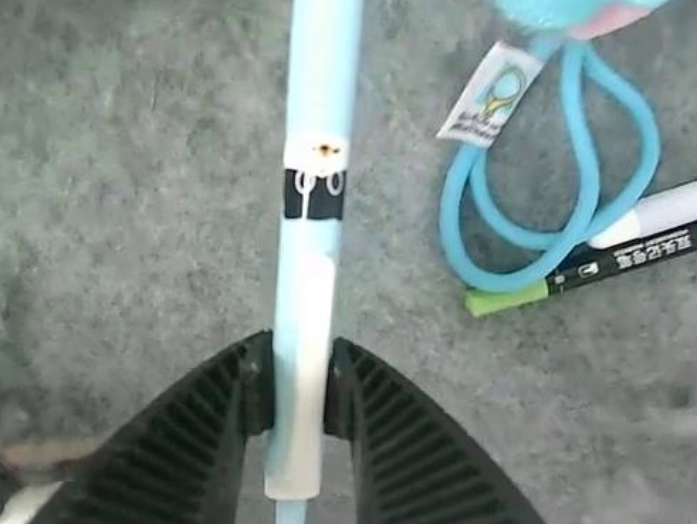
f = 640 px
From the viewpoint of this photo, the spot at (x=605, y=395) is 0.24 m away.
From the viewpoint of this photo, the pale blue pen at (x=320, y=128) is 0.11 m away.
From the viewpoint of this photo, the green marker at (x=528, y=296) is 0.22 m away.
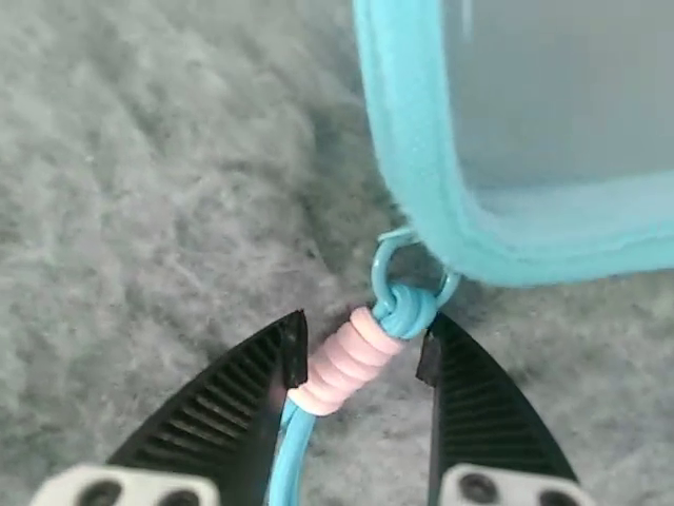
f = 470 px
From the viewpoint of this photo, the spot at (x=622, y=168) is 0.11 m away.
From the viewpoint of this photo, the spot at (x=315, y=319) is 0.13 m away.
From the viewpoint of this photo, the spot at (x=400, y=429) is 0.14 m away.
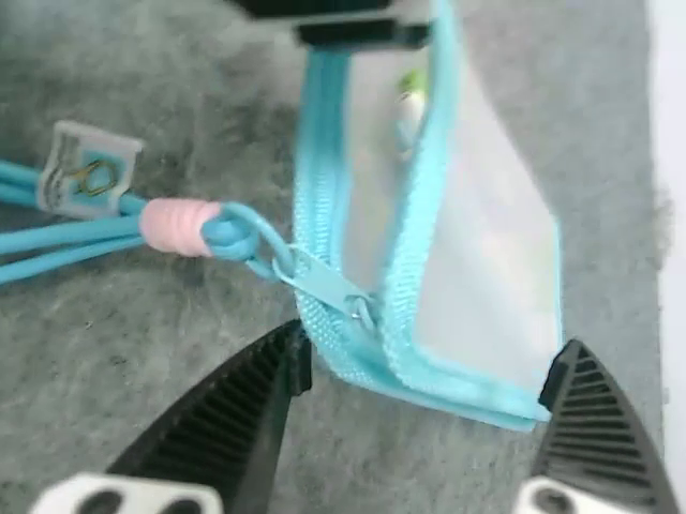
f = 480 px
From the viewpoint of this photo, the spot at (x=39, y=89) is 0.16 m away.
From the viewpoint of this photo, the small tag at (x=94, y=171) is 0.17 m away.
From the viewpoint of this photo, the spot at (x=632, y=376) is 0.42 m away.
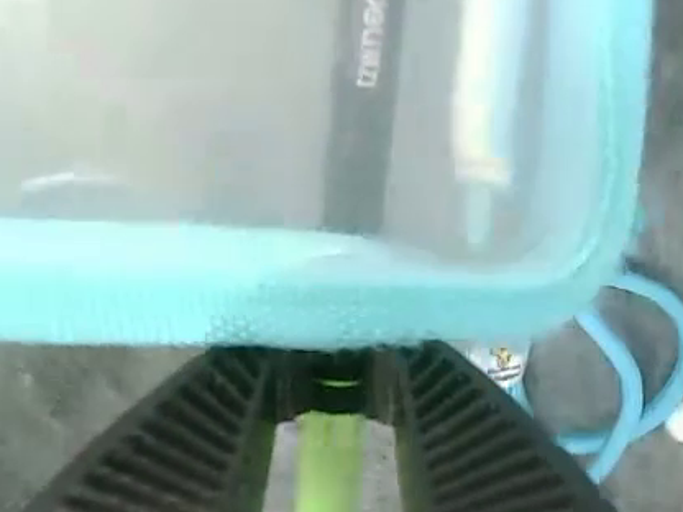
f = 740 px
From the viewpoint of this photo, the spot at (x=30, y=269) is 0.12 m away.
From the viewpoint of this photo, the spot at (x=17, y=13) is 0.18 m away.
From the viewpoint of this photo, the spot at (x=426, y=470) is 0.10 m away.
